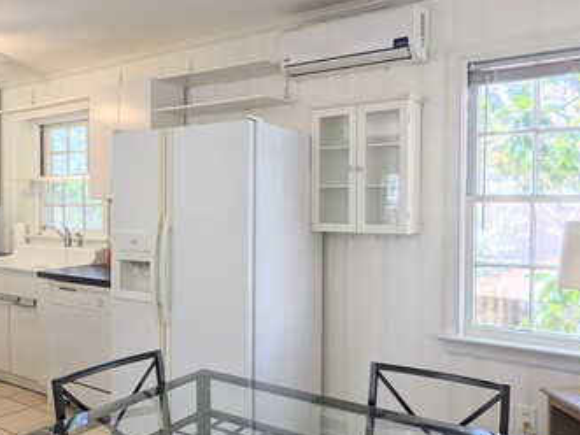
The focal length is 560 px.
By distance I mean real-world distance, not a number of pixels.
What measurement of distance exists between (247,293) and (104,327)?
1.22 metres

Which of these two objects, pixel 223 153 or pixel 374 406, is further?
pixel 223 153

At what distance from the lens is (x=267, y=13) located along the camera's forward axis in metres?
3.20

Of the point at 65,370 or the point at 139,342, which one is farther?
the point at 65,370

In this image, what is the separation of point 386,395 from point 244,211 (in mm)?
1240

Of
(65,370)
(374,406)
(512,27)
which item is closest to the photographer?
(374,406)

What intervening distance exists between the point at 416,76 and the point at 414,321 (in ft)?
4.14

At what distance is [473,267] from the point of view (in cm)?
285

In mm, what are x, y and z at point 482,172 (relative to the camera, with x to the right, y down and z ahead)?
(943, -220, 2855)

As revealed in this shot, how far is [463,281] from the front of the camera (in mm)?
2835

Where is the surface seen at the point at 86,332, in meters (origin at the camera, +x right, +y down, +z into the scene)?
(-1.29, 0.73, 3.48)

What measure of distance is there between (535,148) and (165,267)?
1897mm

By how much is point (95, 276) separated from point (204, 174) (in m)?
1.22

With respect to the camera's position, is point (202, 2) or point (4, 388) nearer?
point (202, 2)

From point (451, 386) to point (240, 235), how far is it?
51.1 inches

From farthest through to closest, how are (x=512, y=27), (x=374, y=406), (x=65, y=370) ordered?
(x=65, y=370) > (x=512, y=27) > (x=374, y=406)

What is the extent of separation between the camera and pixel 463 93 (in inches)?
111

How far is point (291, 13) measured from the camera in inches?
126

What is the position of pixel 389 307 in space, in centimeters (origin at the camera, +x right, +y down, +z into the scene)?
(52, 48, 302)

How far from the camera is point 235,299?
2715 millimetres

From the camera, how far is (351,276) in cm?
314

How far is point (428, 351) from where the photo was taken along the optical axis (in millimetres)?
2923

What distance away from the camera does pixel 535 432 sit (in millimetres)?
2642
